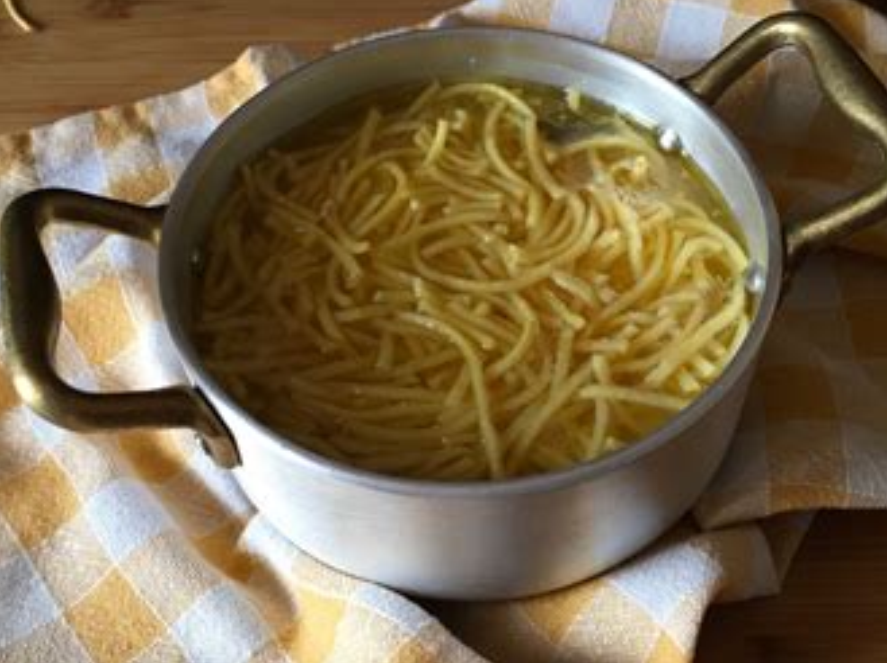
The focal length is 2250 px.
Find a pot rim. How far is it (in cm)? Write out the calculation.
Pixel: (505, 483)
Edge pixels: (160, 268), (775, 305)
Apparent span = √((775 - 160)² + (305 - 268)²) = 616 px
Physical span ≈ 15.4 cm
Distance = focal length · physical span / apparent span = 2250 · 15.4 / 616 = 56.2 cm
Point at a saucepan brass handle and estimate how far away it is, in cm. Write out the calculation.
Pixel: (47, 316)
Edge pixels: (12, 203), (222, 464)
Apparent span = √((222 - 12)² + (464 - 203)²) = 335 px
Physical span ≈ 8.4 cm
Distance = focal length · physical span / apparent span = 2250 · 8.4 / 335 = 56.4 cm
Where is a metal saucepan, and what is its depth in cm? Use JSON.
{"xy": [413, 508], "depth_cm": 55.8}
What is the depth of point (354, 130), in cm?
66.9
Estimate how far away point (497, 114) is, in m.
0.667
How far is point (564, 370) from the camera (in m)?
0.605
